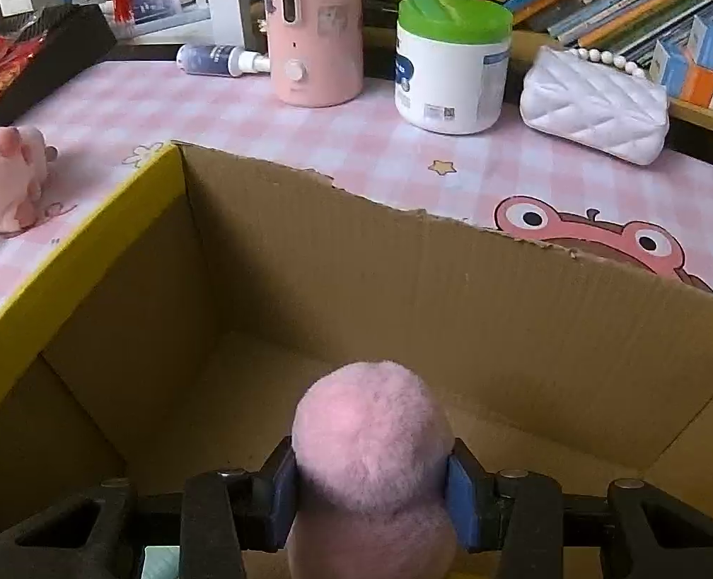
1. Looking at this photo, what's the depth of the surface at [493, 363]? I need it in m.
Roughly 0.217 m.
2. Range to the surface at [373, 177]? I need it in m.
Roughly 0.392 m.
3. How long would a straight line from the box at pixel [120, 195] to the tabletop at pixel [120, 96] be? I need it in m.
Roughly 0.413 m.
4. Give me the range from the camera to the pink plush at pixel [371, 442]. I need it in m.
Roughly 0.109 m.
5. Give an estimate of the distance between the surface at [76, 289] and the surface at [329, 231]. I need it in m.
Roughly 0.100 m.
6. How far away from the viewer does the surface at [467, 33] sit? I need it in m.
Roughly 0.364 m.
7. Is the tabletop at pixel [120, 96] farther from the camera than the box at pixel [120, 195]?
Yes.
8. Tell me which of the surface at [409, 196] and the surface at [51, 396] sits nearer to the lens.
The surface at [51, 396].
